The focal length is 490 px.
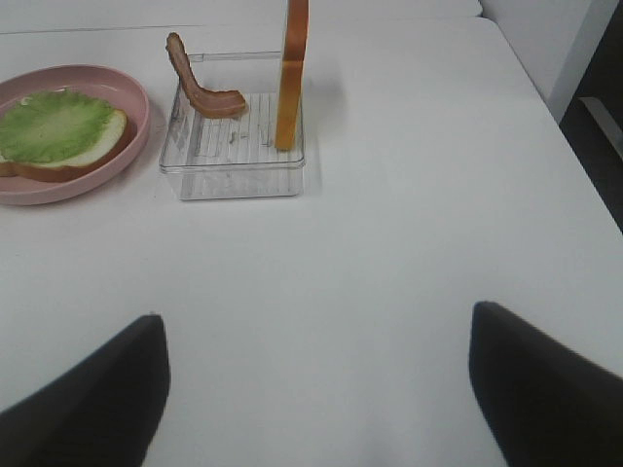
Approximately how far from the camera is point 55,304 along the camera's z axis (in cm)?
40.1

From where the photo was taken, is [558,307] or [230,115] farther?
[230,115]

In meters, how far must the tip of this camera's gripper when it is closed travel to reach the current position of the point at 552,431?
0.055

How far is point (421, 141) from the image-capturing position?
0.524 m

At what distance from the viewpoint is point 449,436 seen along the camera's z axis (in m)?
0.330

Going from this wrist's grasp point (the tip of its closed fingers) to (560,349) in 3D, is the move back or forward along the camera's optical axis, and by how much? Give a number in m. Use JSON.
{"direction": "back", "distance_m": 0.027}

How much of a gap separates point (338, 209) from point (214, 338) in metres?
0.166

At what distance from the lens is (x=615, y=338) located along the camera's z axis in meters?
0.374

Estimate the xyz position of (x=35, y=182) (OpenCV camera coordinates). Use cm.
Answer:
(-27.3, -3.3, 48.6)

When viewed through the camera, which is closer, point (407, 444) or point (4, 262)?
point (407, 444)

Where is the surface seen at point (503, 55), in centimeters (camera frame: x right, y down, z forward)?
(24.5, -20.5, 62.7)

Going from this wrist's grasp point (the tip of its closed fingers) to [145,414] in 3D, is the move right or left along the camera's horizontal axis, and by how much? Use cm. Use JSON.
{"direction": "left", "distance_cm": 3.6}

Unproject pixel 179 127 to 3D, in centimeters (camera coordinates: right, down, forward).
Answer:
(-13.5, -9.0, 49.9)

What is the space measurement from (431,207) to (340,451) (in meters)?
0.235

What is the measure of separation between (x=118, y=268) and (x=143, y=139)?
15.1 centimetres

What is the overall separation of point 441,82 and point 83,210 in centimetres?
42.6

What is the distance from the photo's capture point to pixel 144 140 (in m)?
0.512

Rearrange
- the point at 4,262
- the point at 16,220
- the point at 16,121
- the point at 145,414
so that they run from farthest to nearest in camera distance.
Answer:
the point at 16,121 → the point at 16,220 → the point at 4,262 → the point at 145,414

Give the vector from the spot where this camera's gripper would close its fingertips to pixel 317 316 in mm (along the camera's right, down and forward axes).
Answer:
(5, 49, 269)

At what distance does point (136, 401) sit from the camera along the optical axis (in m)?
0.100

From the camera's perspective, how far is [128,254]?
0.433 meters

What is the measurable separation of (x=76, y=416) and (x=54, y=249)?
409 mm

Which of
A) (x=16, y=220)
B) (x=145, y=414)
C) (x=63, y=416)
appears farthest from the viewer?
(x=16, y=220)

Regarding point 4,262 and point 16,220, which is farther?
point 16,220

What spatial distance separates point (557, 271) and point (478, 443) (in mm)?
167

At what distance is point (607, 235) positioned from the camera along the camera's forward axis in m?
0.439

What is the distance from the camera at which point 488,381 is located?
4.34 inches
